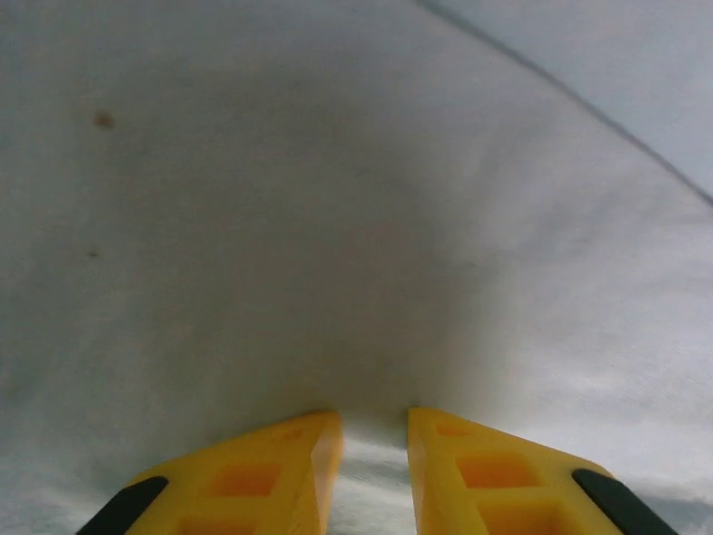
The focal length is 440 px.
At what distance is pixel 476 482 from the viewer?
0.216 feet

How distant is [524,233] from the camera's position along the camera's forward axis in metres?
0.084

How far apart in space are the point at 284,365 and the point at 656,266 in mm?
79

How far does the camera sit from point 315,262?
0.264ft

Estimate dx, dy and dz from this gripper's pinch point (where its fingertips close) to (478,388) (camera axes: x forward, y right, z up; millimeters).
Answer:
(2, 24, 8)

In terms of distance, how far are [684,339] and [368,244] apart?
75 millimetres

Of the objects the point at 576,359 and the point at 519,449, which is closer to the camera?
the point at 519,449

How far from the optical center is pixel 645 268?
0.292ft

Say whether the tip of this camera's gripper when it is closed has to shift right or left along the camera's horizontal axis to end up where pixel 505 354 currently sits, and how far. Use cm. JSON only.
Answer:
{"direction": "right", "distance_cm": 2.9}

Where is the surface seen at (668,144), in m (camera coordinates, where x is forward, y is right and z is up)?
(0.082, 0.059, 0.024)

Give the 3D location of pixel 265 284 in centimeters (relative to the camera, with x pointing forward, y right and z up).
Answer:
(8.1, -1.8, -0.3)

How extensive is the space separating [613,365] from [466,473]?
0.051 meters

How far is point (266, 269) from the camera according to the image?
8.0cm

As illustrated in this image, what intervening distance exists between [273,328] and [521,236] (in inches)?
2.03

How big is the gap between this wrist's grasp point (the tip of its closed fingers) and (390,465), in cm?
1.5

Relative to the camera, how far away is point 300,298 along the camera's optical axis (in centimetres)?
8.3

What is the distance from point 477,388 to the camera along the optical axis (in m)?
0.095

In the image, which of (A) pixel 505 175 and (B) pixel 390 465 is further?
(B) pixel 390 465

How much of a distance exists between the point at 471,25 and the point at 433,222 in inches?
1.30

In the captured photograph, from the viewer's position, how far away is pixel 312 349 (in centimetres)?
8.7

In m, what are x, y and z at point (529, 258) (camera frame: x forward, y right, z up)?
(0.086, 0.034, 0.002)

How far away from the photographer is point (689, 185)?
85 mm

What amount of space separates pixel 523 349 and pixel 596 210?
3.2 cm
